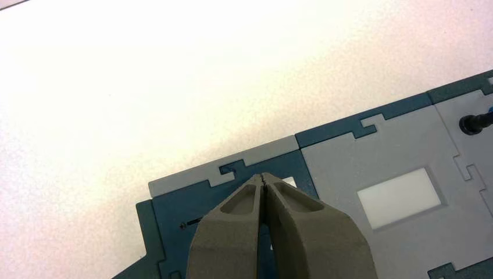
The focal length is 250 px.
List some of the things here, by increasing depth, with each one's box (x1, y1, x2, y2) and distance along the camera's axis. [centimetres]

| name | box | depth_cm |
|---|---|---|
| dark blue interlocking board | [115, 200, 165, 279] | 14.9 |
| gray interlocking board | [302, 106, 493, 279] | 15.5 |
| white rectangular block | [358, 168, 441, 229] | 16.0 |
| gray interlocking board | [149, 135, 299, 198] | 16.0 |
| black screw | [459, 112, 493, 135] | 16.4 |
| gray interlocking board | [435, 90, 493, 214] | 16.4 |

